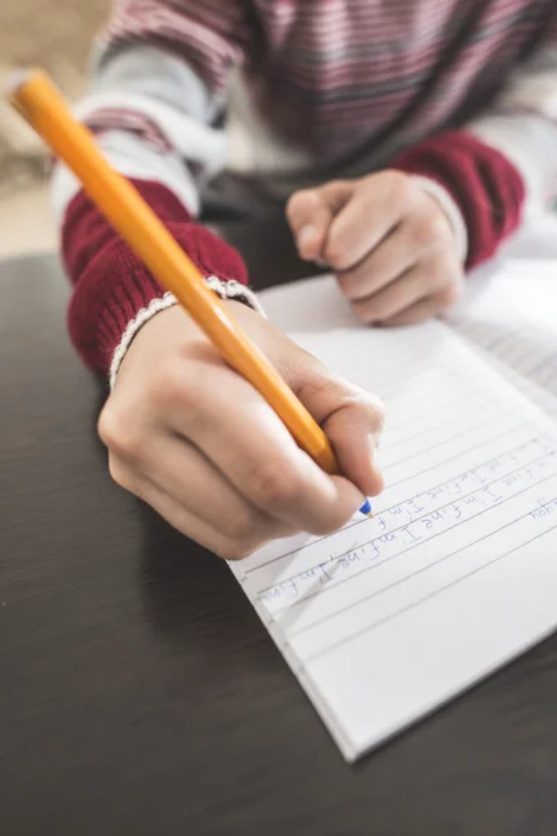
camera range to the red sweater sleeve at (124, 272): 29.9 cm
